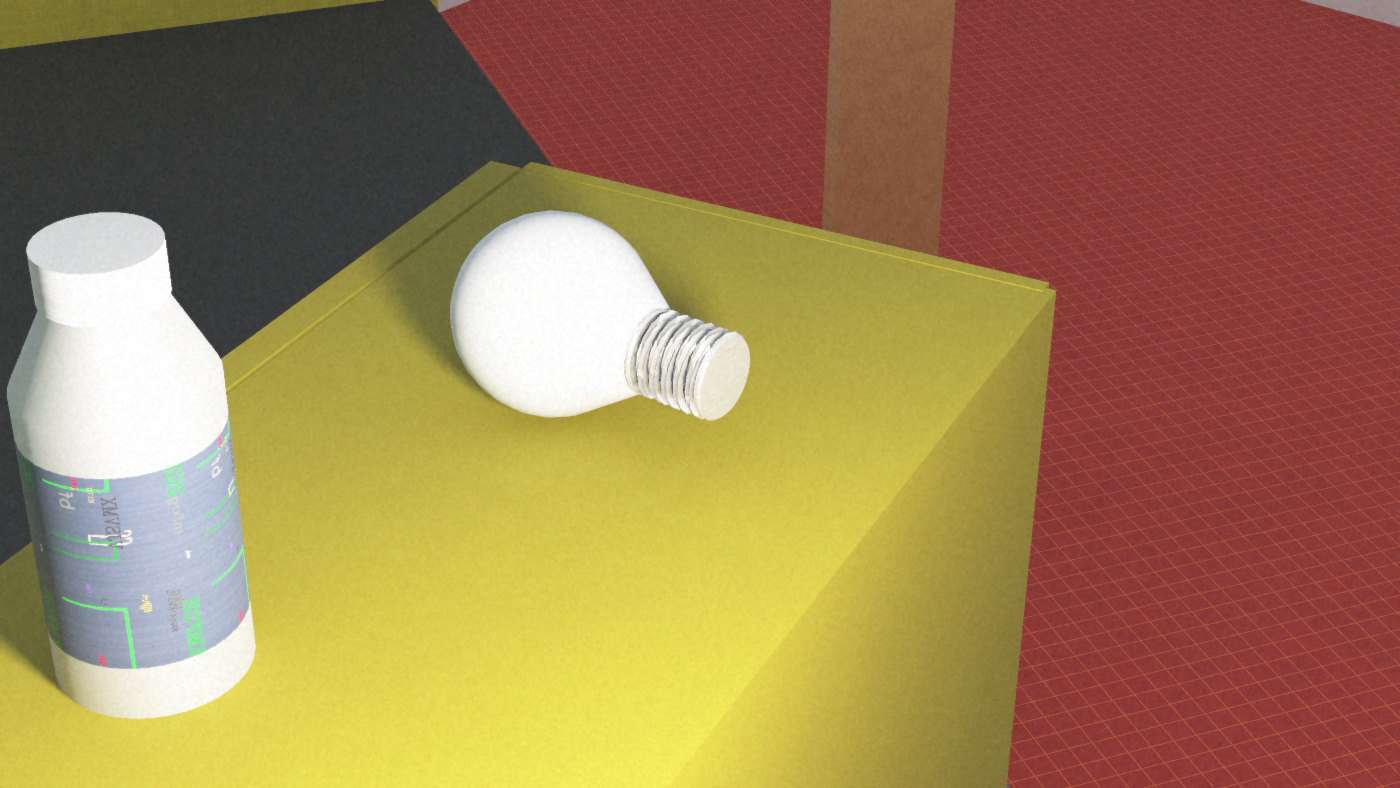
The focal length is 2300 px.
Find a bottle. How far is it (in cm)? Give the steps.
Location: (128, 476)
Endpoints: (91, 214), (162, 715)
Size in pixels = √((162 − 91)² + (715 − 214)²) = 506 px
Real size ≈ 12.1 cm
Distance = focal length × real size / size in pixels = 2300 × 12.1 / 506 = 55.0 cm
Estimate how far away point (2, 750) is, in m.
0.539
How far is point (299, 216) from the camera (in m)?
1.839
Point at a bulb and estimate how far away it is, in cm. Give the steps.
Location: (583, 325)
Endpoints: (473, 248), (659, 401)
Size in pixels = √((659 − 473)² + (401 − 248)²) = 241 px
Real size ≈ 6.9 cm
Distance = focal length × real size / size in pixels = 2300 × 6.9 / 241 = 65.9 cm
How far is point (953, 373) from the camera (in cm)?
69.0
